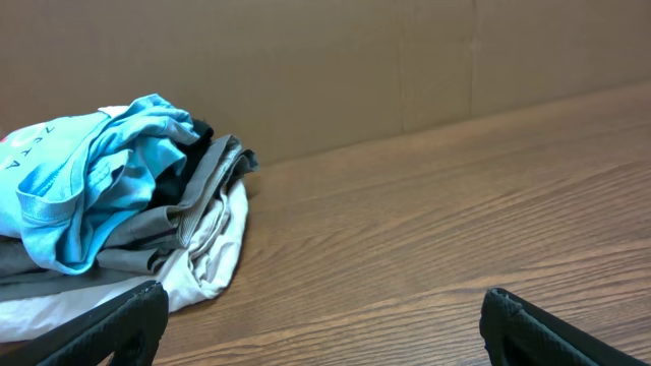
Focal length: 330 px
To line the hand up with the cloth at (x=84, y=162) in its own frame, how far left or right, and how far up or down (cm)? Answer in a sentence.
The sideways and vertical offset from the gripper's axis to the cloth at (x=84, y=162) is 21.1cm left and 3.7cm down.

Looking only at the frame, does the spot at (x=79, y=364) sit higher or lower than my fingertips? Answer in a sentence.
In the frame, the spot at (x=79, y=364) appears lower than the fingertips.

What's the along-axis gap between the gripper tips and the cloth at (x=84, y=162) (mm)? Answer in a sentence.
The axial distance from the jaws to the cloth at (x=84, y=162) is 193mm.

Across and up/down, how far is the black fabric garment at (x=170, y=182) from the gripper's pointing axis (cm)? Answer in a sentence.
Aligning the claw with the black fabric garment at (x=170, y=182) in the end effector's frame takes 16.9cm left and 8.4cm down.

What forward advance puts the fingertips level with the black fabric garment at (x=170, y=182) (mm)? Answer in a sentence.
Along where the gripper points, the separation between its tips and the black fabric garment at (x=170, y=182) is 250mm.

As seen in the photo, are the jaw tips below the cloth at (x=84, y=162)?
Yes.

